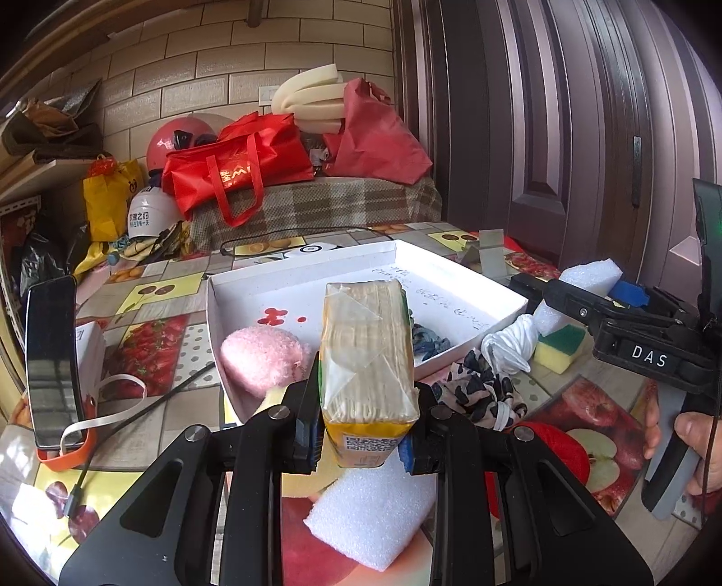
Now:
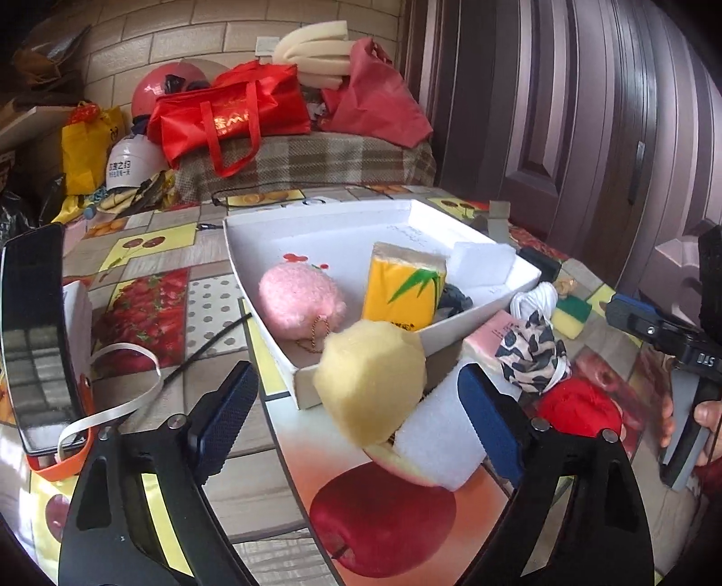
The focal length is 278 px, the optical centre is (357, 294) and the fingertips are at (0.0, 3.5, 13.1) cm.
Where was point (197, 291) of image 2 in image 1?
[192, 335]
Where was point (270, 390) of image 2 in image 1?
[229, 420]
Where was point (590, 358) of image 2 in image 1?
[581, 390]
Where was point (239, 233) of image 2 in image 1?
[224, 290]
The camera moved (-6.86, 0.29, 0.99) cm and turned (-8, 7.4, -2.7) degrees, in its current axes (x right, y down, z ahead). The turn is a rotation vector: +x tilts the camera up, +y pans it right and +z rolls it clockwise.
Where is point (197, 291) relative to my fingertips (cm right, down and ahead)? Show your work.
In image 1: (192, 335)
Lens distortion: too large to triangulate
Estimated depth ≈ 24.9 cm
Right of the camera ≈ -16.2 cm
Down from the camera ≈ -0.4 cm
Offset = (right, down, depth) - fingertips = (-16.2, -0.4, 24.9) - (0.0, 3.5, 13.1) = (-16.2, -3.9, 11.8) cm
Between the fingers? no
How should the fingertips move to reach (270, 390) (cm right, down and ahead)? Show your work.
In image 1: (229, 420)
Lens distortion: too large to triangulate
Estimated depth ≈ 16.9 cm
Right of the camera ≈ -5.7 cm
Down from the camera ≈ 6.3 cm
Offset = (right, down, depth) - fingertips = (-5.7, 6.3, 16.9) - (0.0, 3.5, 13.1) = (-5.7, 2.8, 3.8) cm
Between the fingers? no
